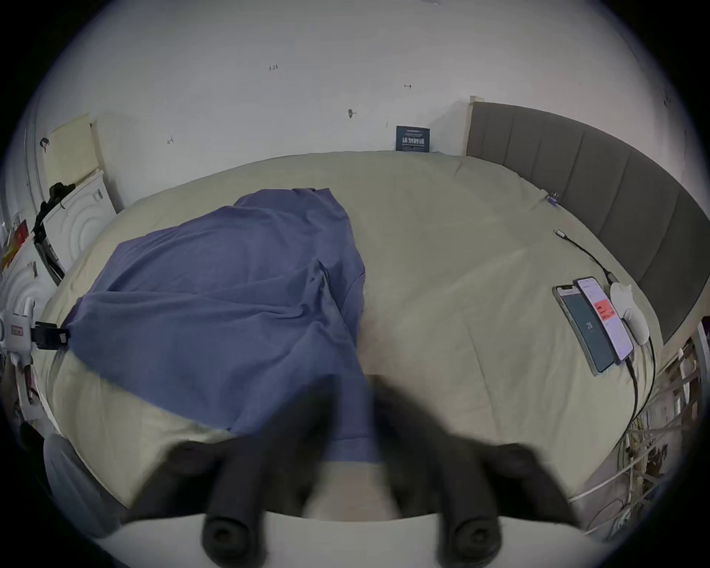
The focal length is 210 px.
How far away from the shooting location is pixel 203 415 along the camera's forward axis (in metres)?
0.114

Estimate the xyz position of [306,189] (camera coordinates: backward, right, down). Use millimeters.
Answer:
(-337, -85, -167)

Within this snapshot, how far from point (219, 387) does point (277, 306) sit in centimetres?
8.8

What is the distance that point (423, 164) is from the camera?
0.580 metres

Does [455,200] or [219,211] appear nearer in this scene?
[219,211]

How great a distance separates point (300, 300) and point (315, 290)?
17 millimetres

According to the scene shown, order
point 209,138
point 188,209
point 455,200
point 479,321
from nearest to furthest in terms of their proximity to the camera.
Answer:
1. point 479,321
2. point 455,200
3. point 188,209
4. point 209,138

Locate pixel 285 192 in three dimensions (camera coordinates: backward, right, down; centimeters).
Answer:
(-32.7, -12.0, -15.8)

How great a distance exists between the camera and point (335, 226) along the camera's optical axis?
27.6cm

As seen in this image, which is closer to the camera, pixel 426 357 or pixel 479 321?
pixel 426 357

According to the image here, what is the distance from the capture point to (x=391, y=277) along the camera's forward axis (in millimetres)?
232

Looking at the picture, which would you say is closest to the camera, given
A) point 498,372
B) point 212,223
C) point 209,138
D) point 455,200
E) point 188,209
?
point 498,372

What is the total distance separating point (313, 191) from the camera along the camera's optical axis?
1.106 ft

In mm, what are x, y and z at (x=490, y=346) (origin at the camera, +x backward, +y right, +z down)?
(-168, 129, 59)

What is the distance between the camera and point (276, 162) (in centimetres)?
73.5

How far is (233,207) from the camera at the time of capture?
306mm

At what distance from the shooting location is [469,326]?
0.606ft

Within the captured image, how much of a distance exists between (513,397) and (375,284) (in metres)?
0.179

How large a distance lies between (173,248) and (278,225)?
0.689 ft

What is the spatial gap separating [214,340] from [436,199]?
1.375 feet

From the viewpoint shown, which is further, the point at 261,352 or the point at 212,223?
the point at 212,223

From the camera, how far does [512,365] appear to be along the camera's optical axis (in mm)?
153

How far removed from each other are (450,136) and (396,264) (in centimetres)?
104.5
